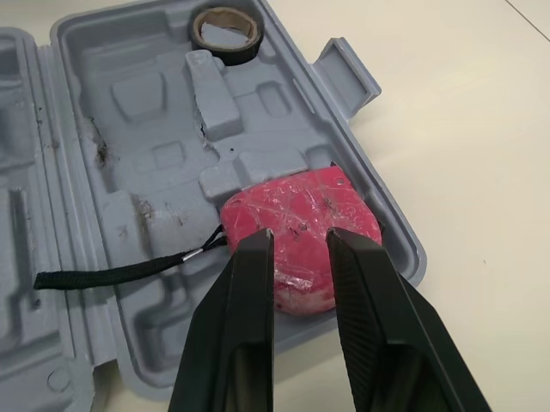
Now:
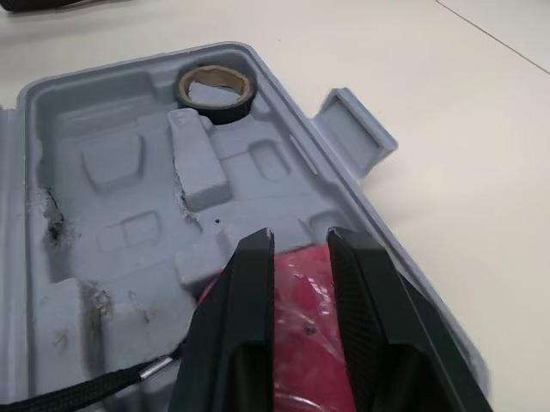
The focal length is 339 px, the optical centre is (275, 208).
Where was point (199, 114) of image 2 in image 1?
[213, 56]
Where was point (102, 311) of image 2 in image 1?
[146, 215]
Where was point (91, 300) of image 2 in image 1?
[138, 207]
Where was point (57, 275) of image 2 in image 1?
[110, 187]
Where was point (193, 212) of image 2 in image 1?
[211, 142]
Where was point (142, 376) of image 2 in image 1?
[183, 259]
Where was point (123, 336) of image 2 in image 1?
[164, 234]
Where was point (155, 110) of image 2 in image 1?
[172, 49]
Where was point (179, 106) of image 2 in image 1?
[193, 46]
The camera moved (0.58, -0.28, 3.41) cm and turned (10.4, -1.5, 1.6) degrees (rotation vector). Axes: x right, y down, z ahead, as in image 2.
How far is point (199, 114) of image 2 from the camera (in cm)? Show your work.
In image 1: (213, 56)
Lens distortion: small
With the camera's turn undone = (213, 56) rotated by (-10.4, 1.5, -1.6) degrees = (222, 127)
Shift in x = 222 - 199 = 23 px
Pixels from centre = 222 - 275 = -53 px
Depth = (focal length * move right - pixels from centre * move ahead) / shift = (339 * 0.58 - (-53) * 3.41) / 23 = (196.62 - (-180.73)) / 23 = 377.35 / 23 = 16.4 cm
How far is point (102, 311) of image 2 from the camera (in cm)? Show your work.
In image 1: (146, 215)
Lens distortion: small
With the camera's turn undone = (146, 215) rotated by (-10.4, 1.5, -1.6) degrees = (155, 281)
Shift in x = 155 - 102 = 53 px
Pixels from centre = 155 - 275 = -120 px
Depth = (focal length * move right - pixels from centre * move ahead) / shift = (339 * 0.58 - (-120) * 3.41) / 53 = (196.62 - (-409.2)) / 53 = 605.82 / 53 = 11.4 cm
